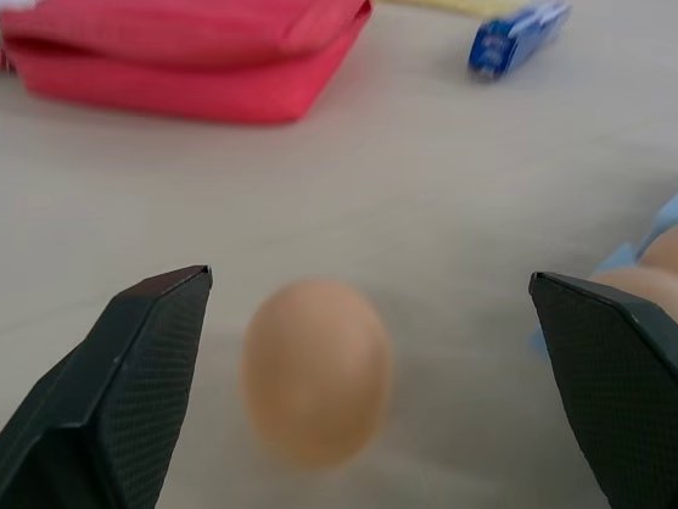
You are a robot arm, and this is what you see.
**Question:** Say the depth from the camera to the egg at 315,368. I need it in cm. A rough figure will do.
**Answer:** 11 cm

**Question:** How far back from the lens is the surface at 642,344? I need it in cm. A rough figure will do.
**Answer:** 7 cm

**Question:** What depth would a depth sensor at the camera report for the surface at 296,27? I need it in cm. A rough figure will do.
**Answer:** 26 cm

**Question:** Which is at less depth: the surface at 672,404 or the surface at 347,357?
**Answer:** the surface at 672,404

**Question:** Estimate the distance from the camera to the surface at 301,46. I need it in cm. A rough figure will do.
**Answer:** 25 cm

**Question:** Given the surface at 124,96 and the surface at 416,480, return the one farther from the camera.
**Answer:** the surface at 124,96

